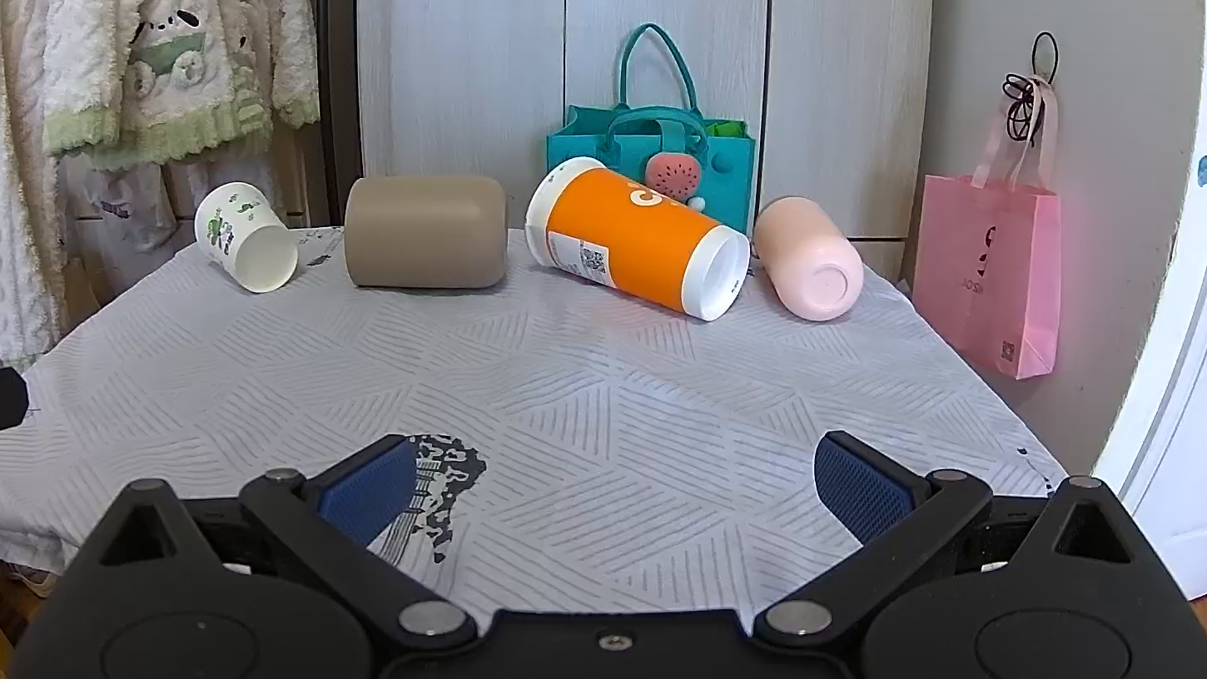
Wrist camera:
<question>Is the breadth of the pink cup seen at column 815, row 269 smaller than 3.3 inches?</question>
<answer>Yes.</answer>
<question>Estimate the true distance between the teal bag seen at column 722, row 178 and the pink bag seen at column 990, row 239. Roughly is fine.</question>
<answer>17 inches.</answer>
